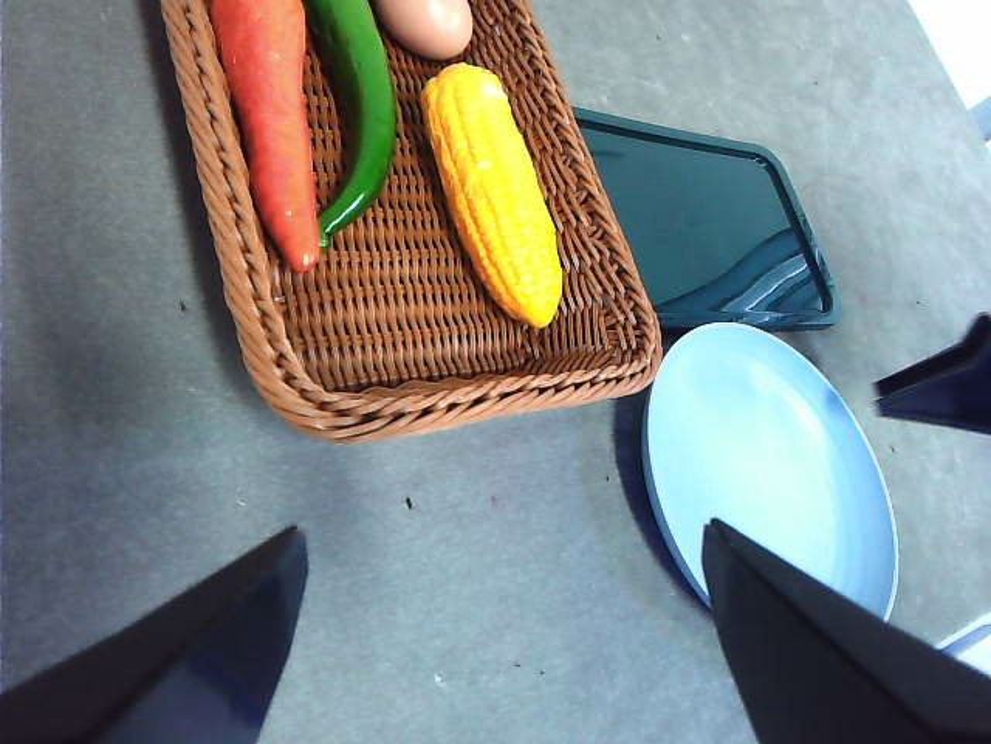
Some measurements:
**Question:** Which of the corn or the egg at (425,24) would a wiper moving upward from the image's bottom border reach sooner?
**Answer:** the corn

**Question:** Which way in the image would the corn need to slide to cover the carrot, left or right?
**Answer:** left

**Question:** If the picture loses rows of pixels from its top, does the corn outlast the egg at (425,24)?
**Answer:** yes

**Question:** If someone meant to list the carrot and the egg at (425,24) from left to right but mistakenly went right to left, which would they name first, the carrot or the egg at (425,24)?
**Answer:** the egg

